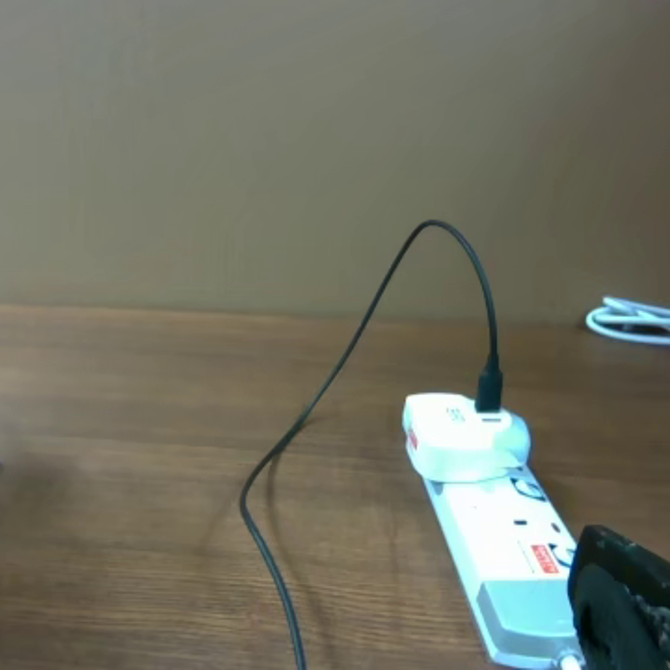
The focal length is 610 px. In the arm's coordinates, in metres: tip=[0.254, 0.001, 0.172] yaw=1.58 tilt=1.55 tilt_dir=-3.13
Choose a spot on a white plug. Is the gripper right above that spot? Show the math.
White plug: at (468, 432)
Going straight down, the gripper lands: below the image
Gap right in the image ≈ 0.113 m
Gap up in the image ≈ 0.227 m
Image right, in the arm's axes = (cos(yaw), sin(yaw)) = (cos(1.58), sin(1.58)) = (-0.009, 1.000)
Image up, in the arm's axes = (-sin(yaw), cos(yaw)) = (-1.000, -0.009)
Move = gap right * image right + gap up * image up = 0.113 * (-0.009, 1.000) + 0.227 * (-1.000, -0.009) = (-0.228, 0.111) m
Goal = tip + move = (0.254, 0.001) + (-0.228, 0.111) = (0.026, 0.112) m
Distance to move = sqrt((-0.228)^2 + 0.111^2) = 0.254 m
Lined up (within 0.02 m)? 0.254 >= 0.02, so no
